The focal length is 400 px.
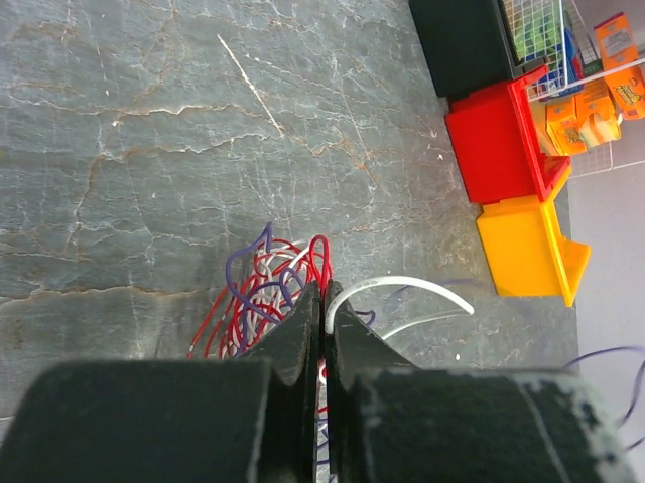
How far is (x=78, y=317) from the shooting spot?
16.5cm

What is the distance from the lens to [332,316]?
0.355 ft

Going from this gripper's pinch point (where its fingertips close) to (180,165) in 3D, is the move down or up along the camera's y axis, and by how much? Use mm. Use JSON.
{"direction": "up", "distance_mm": 59}

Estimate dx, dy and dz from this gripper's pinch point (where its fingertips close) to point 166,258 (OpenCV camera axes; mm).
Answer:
(-77, -12, 45)

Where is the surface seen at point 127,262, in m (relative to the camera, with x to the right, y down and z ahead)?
(-0.093, 0.009, 0.181)

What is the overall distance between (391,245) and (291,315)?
229 millimetres

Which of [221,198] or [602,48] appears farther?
[602,48]

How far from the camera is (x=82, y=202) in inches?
6.70

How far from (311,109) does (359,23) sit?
0.362ft

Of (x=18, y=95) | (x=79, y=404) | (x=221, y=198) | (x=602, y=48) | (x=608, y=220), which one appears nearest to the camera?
(x=79, y=404)

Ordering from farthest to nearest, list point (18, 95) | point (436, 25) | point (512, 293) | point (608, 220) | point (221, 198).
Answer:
1. point (608, 220)
2. point (512, 293)
3. point (436, 25)
4. point (221, 198)
5. point (18, 95)

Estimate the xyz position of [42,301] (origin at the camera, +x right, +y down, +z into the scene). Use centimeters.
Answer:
(-11.5, 2.4, 15.7)

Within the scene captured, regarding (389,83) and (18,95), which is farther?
(389,83)

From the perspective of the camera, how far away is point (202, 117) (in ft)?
0.709

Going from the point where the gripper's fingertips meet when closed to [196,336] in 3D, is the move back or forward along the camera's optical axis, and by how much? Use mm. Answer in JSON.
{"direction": "forward", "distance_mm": 51}

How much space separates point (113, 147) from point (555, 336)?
66.5cm

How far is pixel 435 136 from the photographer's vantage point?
40.4 centimetres

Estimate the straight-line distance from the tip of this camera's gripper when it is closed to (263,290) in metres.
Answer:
0.092

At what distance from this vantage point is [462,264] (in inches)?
16.36

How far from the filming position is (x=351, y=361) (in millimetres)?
74

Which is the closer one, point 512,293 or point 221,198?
point 221,198

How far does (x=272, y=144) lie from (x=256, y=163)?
19 mm

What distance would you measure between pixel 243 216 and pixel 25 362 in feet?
0.394

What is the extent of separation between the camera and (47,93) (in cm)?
16.5

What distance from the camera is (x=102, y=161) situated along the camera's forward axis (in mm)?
178

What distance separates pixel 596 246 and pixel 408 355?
2.700 feet

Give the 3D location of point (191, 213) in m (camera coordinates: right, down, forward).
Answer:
(-0.071, -0.015, 0.206)
